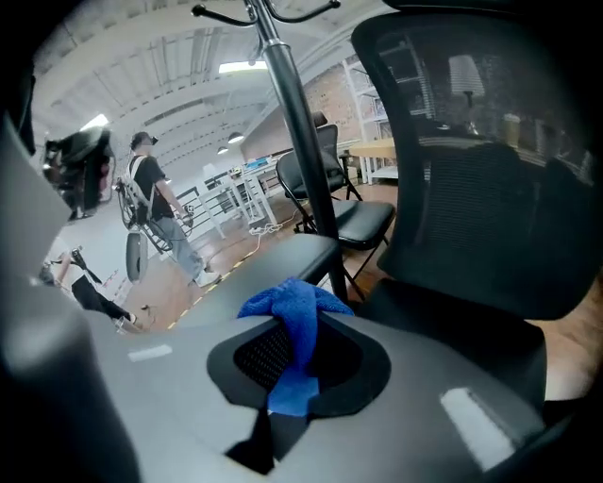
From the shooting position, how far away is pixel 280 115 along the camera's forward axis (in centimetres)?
324.6

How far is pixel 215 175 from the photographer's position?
190.7cm

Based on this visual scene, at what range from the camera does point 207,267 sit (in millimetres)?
1532

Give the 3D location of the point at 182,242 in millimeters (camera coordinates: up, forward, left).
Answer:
(-17, 1116, 1116)

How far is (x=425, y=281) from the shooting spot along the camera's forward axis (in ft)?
0.669

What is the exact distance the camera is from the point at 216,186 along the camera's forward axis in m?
1.964

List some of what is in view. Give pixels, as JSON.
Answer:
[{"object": "armrest", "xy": [273, 259]}, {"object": "cloth", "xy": [291, 306]}]

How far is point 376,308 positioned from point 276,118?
16.565 ft

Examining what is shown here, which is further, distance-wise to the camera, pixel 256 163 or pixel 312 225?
pixel 256 163

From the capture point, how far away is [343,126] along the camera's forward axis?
2325 millimetres

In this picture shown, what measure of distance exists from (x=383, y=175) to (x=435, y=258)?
2199 millimetres

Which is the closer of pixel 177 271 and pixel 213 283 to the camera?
pixel 213 283

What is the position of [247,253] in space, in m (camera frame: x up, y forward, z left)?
(-0.131, 1.512, 0.592)

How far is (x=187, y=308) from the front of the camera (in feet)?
3.420

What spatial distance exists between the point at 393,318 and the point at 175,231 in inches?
62.88

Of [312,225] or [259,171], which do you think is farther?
[259,171]

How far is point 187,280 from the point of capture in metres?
1.420

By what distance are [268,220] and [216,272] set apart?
1006 mm
